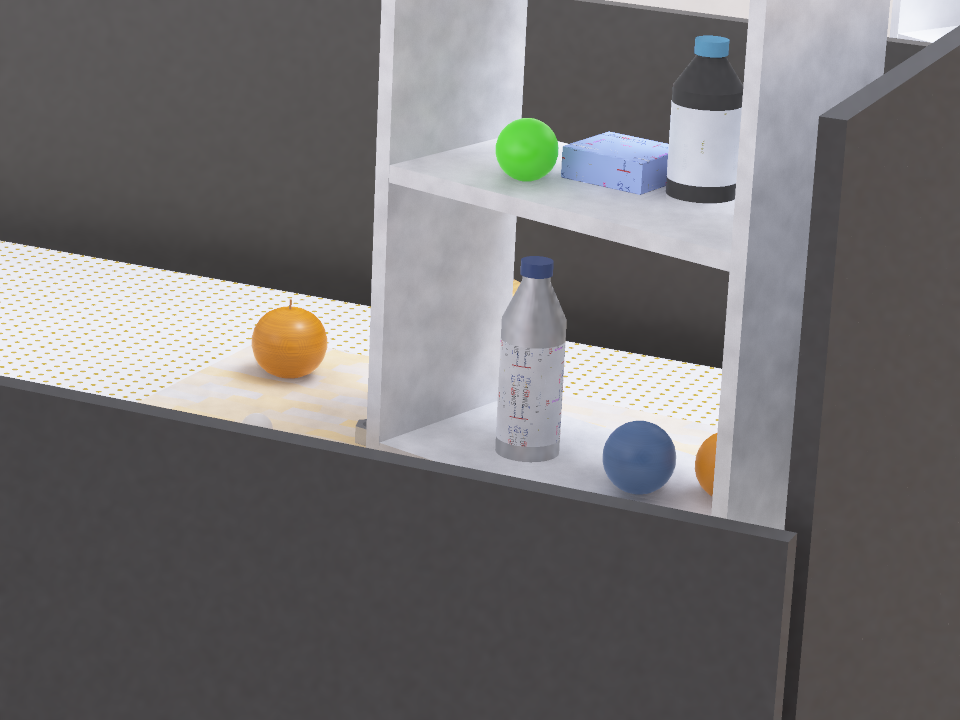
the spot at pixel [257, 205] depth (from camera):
3.33 m
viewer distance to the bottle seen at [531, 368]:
2.69 m
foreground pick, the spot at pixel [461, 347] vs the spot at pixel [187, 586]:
the spot at pixel [187, 586]
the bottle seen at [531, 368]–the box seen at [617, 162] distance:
0.21 m
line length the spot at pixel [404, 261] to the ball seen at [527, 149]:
0.19 m
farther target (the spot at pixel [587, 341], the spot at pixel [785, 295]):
the spot at pixel [587, 341]
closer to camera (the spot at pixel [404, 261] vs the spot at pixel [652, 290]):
the spot at pixel [404, 261]
